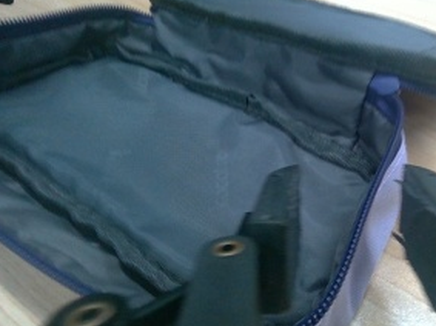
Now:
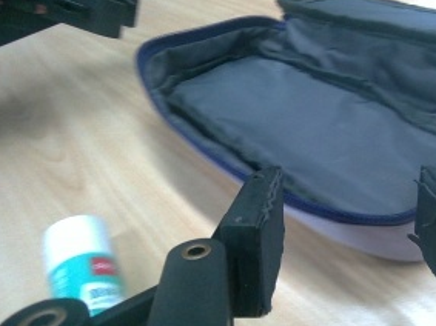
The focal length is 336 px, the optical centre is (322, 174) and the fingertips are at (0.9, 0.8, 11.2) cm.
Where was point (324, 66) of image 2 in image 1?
[202, 75]
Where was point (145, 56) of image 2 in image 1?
out of view
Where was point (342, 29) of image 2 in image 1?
[223, 29]
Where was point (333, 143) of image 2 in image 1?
[209, 183]
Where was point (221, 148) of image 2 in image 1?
[33, 207]
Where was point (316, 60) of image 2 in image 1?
[192, 67]
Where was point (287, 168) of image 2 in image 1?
[138, 228]
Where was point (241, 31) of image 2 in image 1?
[86, 25]
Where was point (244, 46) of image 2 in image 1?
[95, 45]
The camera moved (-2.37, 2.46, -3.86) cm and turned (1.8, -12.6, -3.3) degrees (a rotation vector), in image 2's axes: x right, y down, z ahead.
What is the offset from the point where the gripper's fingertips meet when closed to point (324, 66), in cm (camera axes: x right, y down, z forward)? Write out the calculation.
In image 1: (202, 75)
Lens distortion: small
With the camera's turn undone = (202, 75) rotated by (-1.8, 12.6, 3.3) degrees = (286, 87)
Shift in x = 286 - 324 = -38 px
Pixels from centre = 286 - 322 = -36 px
Depth = (focal length × move right - pixels from centre × move ahead) / shift = (336 × (-2.37) - (-36) × (-3.86)) / (-38) = (-796.32 - 138.96) / (-38) = -935.28 / (-38) = 24.6 cm
Right of the camera = (x - centre x) × depth / focal length = (324 - 322) × 24.6 / 336 = 0.1 cm
Down from the camera = (y - centre y) × depth / focal length = (66 - 174) × 24.6 / 336 = -7.9 cm
From the fingertips = (right, down, depth) - fingertips = (0.1, -7.9, 24.6) - (0.9, 0.8, 11.2) = (-0.8, -8.7, 13.4) cm
Between the fingers? no
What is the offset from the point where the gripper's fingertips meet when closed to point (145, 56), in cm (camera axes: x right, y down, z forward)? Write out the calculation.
In image 1: out of view, so can't triangulate
Depth ≈ 21.2 cm
Right of the camera ≈ -11.3 cm
Down from the camera ≈ -7.6 cm
From the fingertips = (right, down, depth) - fingertips = (-11.3, -7.6, 21.2) - (0.9, 0.8, 11.2) = (-12.2, -8.4, 10.0) cm
Between the fingers? no
